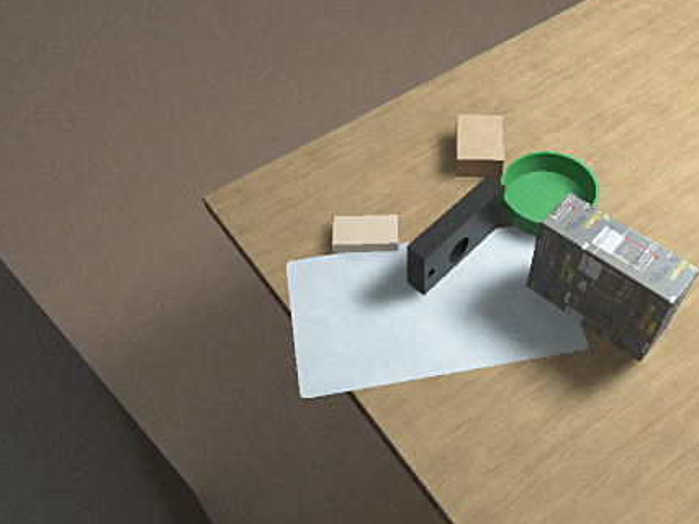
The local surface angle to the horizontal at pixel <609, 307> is 90°.
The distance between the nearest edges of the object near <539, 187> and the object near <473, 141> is 1.0cm.
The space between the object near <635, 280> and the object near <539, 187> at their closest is 3.0cm.
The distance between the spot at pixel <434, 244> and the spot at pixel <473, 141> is 24.2cm.
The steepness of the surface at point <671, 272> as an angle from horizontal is 0°.
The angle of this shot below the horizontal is 54°.
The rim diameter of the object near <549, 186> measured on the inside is 13.1cm.
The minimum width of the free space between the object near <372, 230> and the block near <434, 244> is 4.6cm.
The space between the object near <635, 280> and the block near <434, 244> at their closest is 9.1cm.
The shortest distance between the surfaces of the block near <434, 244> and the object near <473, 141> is 7.2cm.
